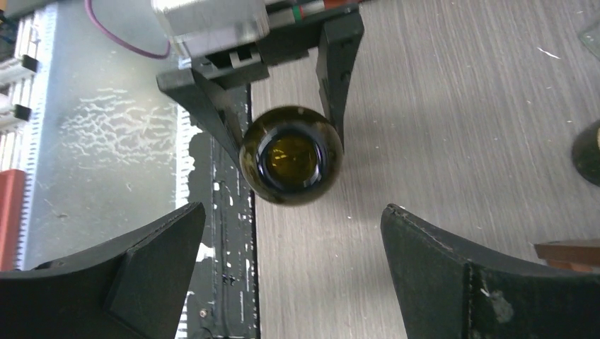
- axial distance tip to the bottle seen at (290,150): 57 mm.
